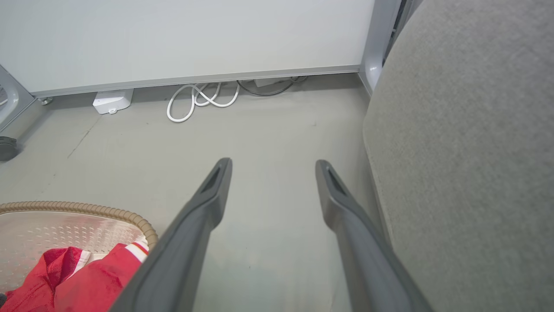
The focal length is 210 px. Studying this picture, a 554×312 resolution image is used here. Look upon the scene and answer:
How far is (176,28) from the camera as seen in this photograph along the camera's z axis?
17.18 inches

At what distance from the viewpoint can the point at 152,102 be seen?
608mm

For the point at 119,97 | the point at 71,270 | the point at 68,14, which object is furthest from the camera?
the point at 119,97

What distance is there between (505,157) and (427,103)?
0.074 metres

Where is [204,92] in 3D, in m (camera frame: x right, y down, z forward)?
(-0.202, -0.178, 0.604)

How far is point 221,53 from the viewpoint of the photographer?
480 millimetres

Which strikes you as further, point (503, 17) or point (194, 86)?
point (194, 86)

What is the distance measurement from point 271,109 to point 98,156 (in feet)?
1.409

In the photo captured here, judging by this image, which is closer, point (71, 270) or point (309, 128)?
point (71, 270)

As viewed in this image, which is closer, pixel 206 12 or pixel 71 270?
pixel 71 270

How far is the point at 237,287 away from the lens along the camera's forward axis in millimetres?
305

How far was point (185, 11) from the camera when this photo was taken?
0.411 metres

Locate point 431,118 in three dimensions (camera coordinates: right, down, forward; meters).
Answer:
(0.117, -0.027, 0.156)

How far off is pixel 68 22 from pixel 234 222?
0.544 meters

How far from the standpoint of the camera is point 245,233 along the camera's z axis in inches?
13.96

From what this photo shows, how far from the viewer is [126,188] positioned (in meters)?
0.429

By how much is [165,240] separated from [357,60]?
0.546 meters

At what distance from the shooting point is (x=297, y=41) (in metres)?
0.460

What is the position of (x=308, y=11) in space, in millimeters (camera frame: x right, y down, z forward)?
(67, -282, 413)

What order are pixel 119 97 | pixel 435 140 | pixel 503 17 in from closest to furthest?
pixel 503 17
pixel 435 140
pixel 119 97

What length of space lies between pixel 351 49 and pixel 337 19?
0.249 feet

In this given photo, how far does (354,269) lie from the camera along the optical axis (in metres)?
0.062

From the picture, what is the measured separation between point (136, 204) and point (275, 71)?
416 millimetres
